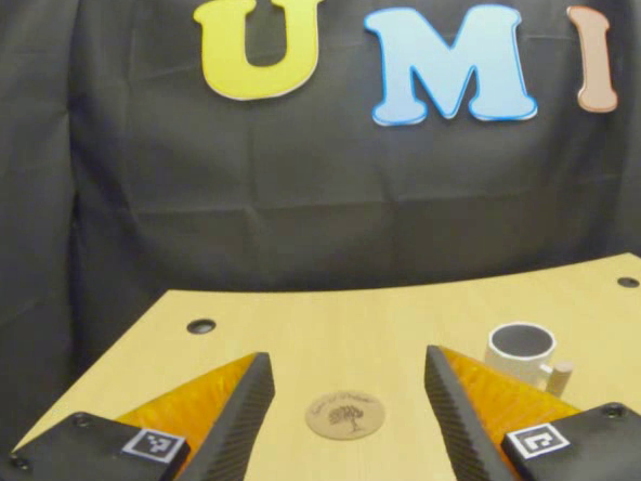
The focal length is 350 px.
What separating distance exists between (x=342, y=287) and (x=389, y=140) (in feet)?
1.519

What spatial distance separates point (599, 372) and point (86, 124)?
1418 mm

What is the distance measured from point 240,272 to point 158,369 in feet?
1.527

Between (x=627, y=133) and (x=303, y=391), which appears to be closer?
(x=303, y=391)

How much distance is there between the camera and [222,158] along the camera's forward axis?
0.871 meters

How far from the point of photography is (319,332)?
2.108ft

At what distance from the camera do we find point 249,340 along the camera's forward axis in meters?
0.615

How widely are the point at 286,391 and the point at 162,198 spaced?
69.7cm

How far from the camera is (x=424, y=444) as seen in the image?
1.088 ft

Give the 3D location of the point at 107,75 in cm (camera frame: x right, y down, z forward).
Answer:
(-68.6, -55.4, 81.9)

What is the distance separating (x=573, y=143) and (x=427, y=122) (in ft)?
1.478

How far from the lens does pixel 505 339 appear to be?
0.376 metres

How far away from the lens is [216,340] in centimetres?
61.2

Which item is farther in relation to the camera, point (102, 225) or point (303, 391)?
point (102, 225)

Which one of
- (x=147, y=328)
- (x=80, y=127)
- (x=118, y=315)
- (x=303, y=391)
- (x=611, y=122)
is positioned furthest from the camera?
(x=118, y=315)

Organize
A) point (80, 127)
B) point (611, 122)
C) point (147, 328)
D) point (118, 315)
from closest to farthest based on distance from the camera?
point (147, 328), point (611, 122), point (80, 127), point (118, 315)

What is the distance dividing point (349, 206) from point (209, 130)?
0.441m

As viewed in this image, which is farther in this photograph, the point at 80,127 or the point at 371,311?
the point at 80,127

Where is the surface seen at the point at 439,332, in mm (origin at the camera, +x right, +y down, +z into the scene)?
(217, 200, 604)

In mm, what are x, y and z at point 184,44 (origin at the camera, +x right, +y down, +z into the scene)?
(-408, -618, 793)

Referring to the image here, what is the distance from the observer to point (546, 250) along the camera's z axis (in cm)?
85.5

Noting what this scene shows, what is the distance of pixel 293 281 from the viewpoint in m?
0.944

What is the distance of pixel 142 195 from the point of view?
2.975ft
